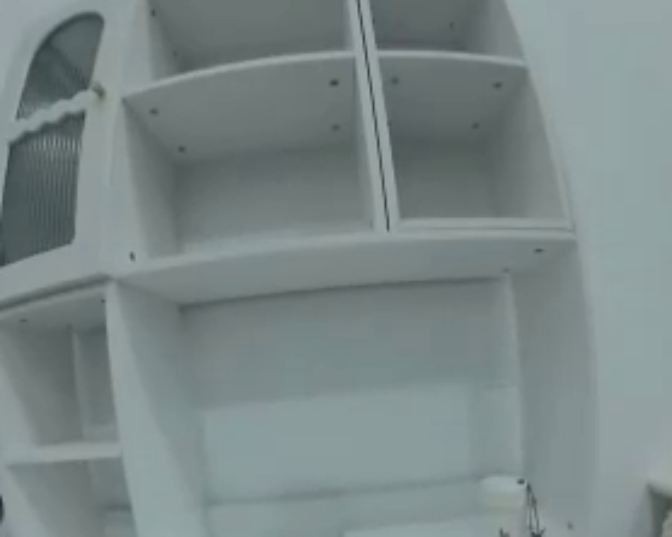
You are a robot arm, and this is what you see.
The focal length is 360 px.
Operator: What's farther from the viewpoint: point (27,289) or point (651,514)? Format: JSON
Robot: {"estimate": "point (651,514)"}
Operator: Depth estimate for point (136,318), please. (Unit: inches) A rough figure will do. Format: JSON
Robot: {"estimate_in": 22}
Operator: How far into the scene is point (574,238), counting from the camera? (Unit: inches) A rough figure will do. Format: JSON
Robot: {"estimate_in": 21}
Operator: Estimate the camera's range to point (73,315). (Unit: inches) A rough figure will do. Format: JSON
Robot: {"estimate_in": 24}
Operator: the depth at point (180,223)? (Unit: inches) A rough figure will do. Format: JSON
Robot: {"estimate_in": 32}
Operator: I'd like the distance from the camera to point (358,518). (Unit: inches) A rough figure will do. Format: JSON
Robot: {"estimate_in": 24}
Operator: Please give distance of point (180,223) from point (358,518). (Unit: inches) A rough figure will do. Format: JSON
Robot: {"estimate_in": 29}
